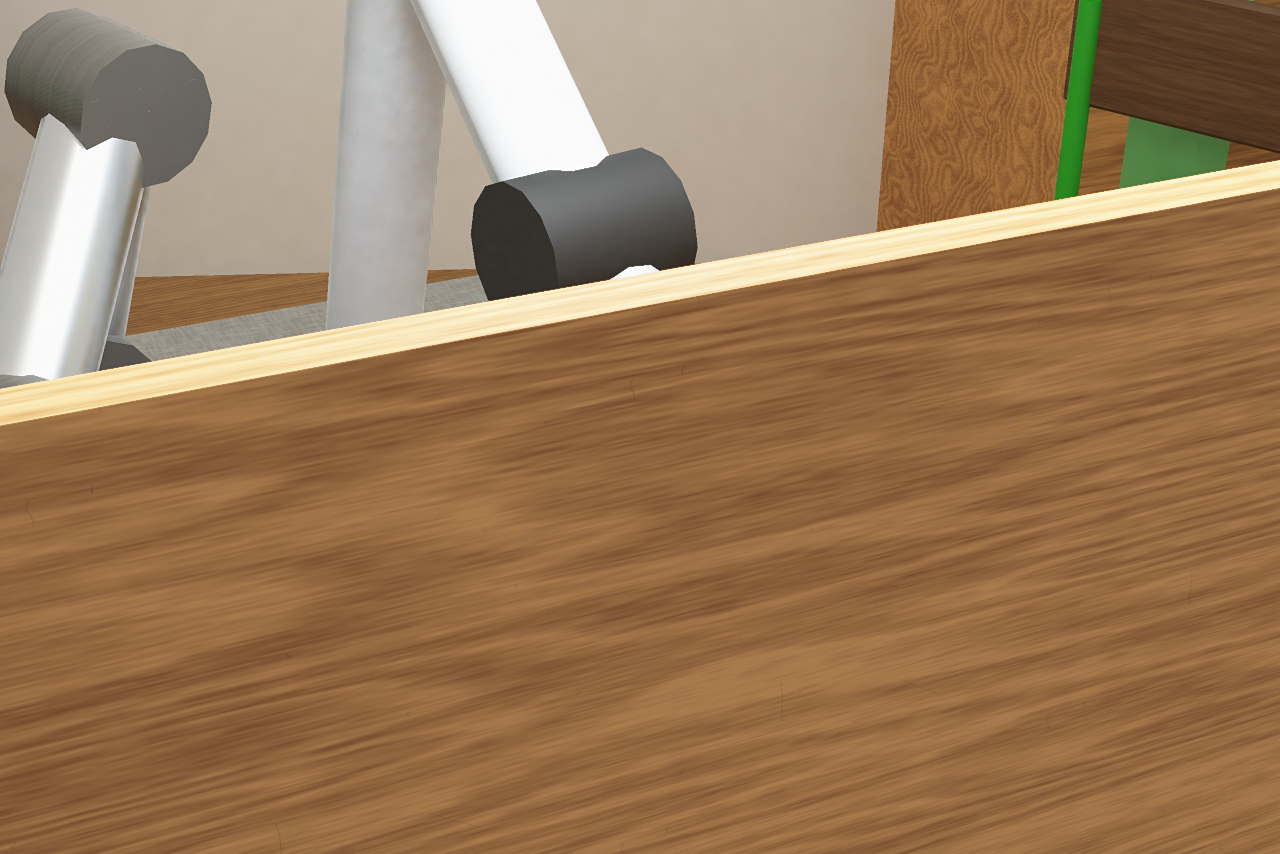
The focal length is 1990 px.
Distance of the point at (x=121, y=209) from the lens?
The camera sees the point at (x=121, y=209) at a depth of 119.3cm.
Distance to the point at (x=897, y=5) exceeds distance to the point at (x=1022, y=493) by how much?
Measured from the camera, the point at (x=897, y=5) sits behind the point at (x=1022, y=493) by 264.1cm.
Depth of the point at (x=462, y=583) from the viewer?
The z-distance from the camera to the point at (x=462, y=583) is 57.6cm.
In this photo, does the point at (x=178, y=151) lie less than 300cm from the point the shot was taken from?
yes
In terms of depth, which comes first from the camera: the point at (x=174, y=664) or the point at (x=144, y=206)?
Of the point at (x=174, y=664) and the point at (x=144, y=206), the lower depth value goes to the point at (x=174, y=664).
